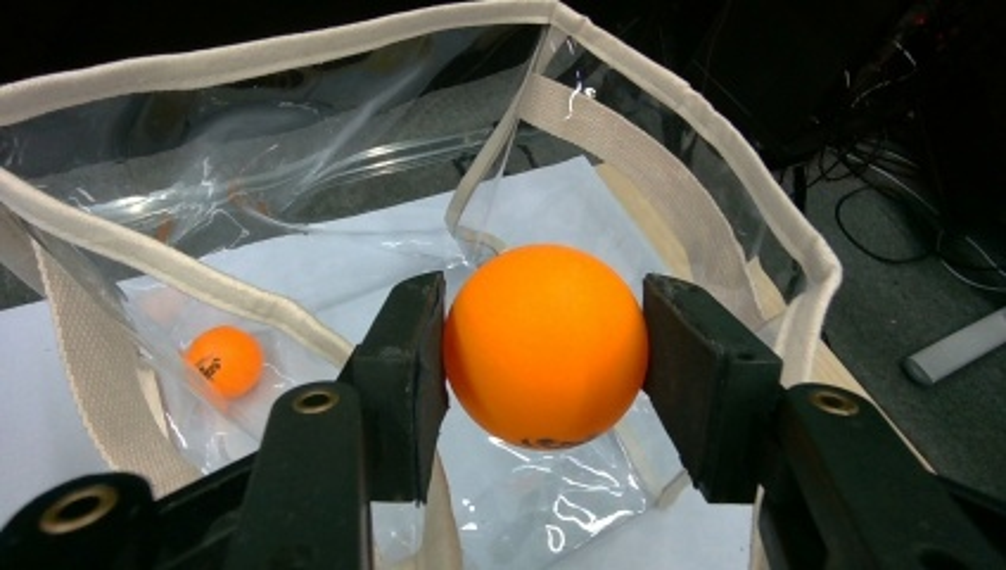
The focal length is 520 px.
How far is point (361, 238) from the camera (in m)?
0.374
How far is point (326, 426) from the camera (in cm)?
6.4
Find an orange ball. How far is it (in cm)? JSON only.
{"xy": [224, 350], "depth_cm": 27.9}
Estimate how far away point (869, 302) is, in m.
1.247
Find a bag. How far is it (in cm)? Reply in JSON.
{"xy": [243, 181], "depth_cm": 21.8}
